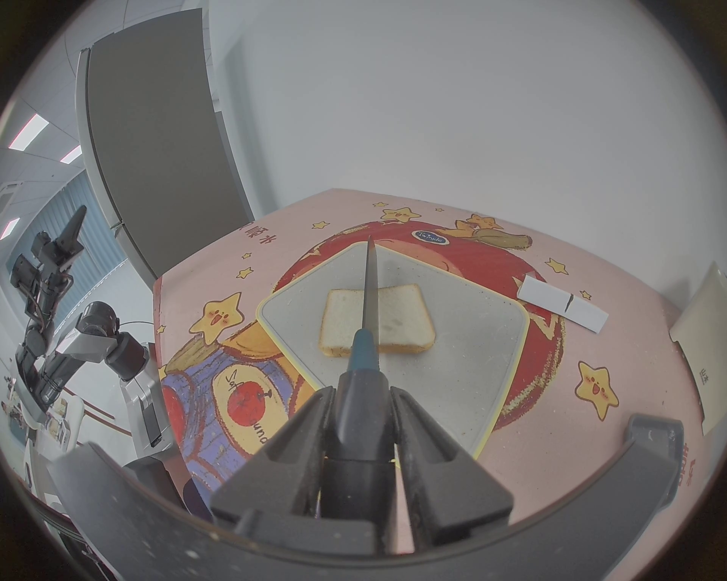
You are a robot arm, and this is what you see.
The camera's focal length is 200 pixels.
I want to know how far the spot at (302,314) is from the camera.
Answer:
approximately 20.9 cm
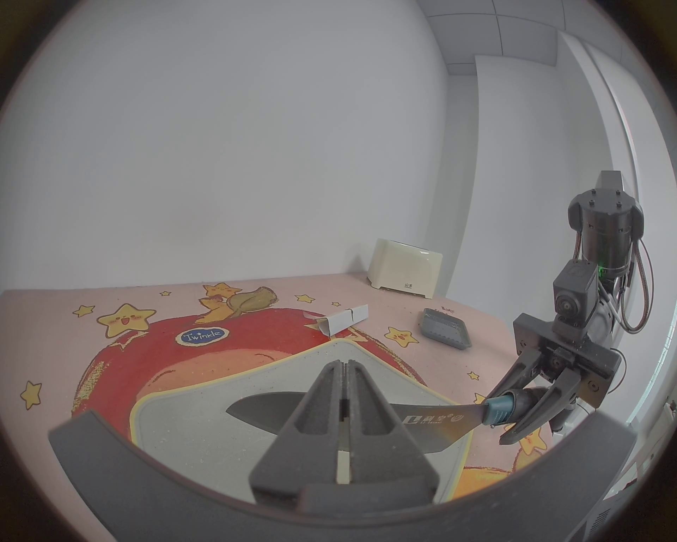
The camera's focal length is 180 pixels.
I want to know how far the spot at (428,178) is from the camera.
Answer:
approximately 119.8 cm
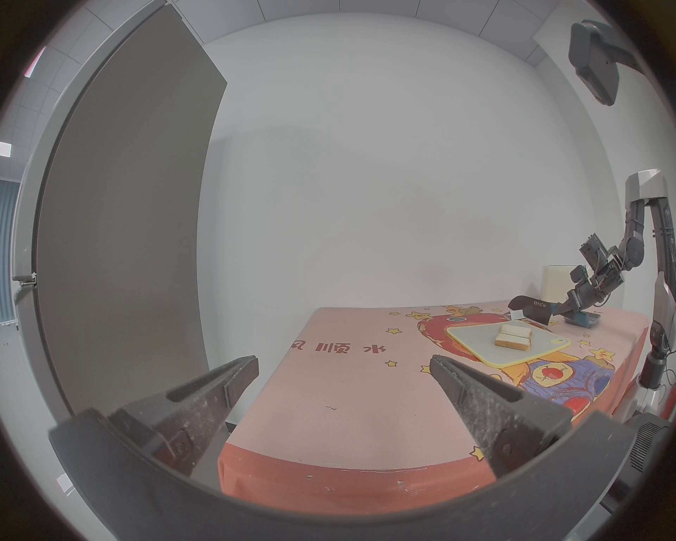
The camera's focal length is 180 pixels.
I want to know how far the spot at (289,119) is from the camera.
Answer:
approximately 65.5 cm
